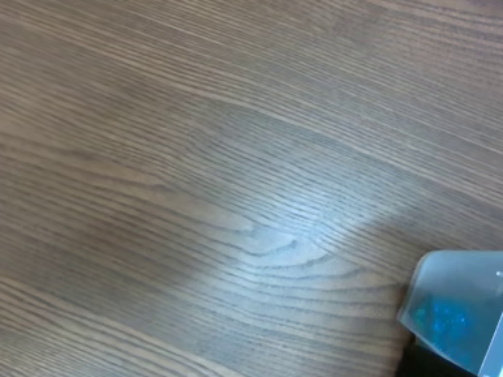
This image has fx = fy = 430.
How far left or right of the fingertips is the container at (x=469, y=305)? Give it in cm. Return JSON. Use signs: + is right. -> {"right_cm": 19.3}
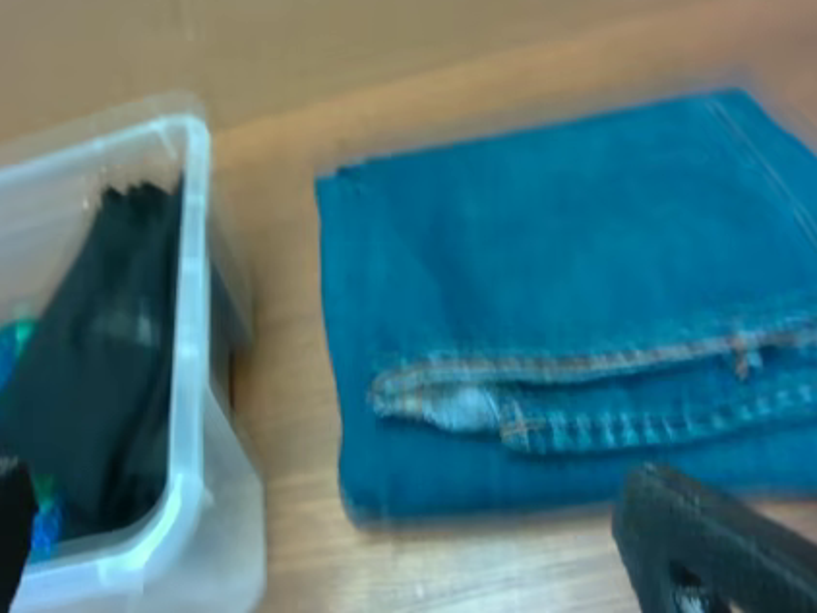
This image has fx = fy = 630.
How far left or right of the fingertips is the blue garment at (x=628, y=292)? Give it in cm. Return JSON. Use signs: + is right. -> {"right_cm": 15.9}
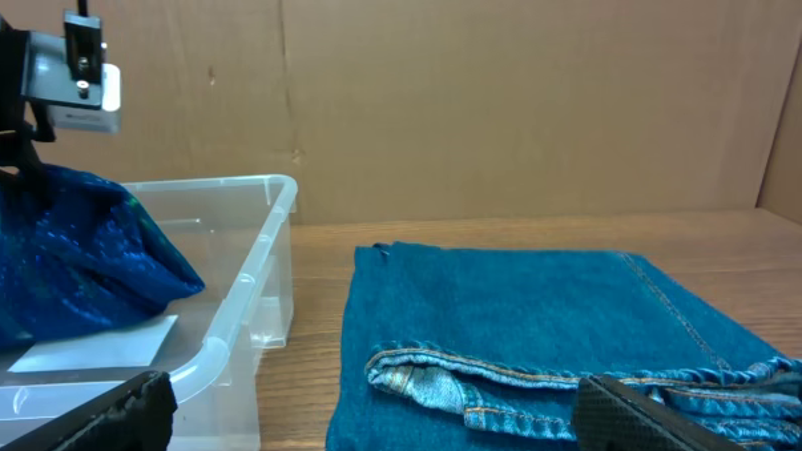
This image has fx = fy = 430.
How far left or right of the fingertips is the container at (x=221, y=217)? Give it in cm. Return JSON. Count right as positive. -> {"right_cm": -14.9}
